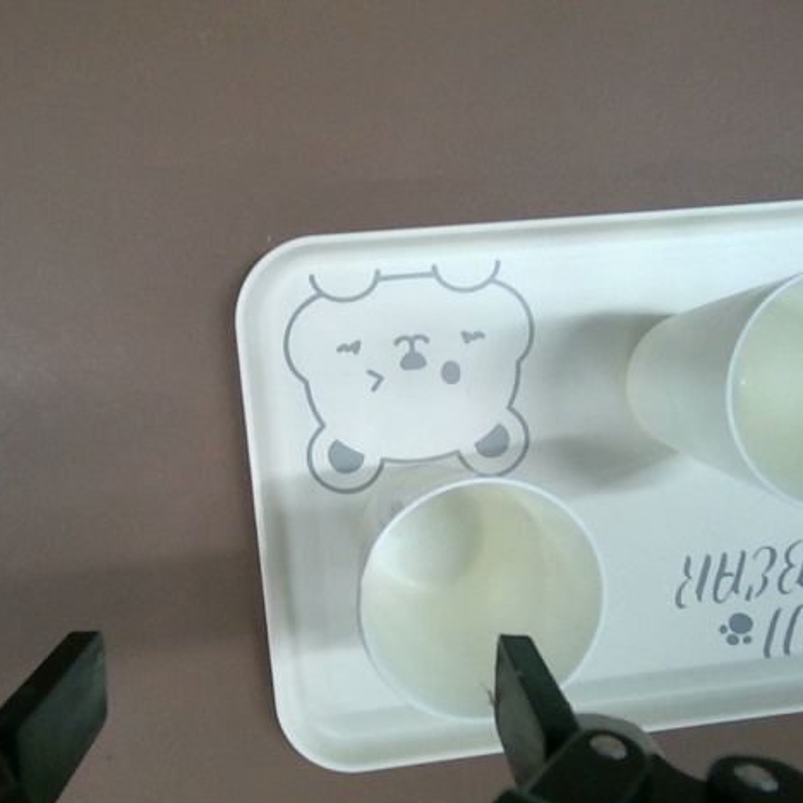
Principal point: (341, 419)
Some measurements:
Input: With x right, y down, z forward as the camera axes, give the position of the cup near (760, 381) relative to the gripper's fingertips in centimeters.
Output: [18.7, -7.8, 11.3]
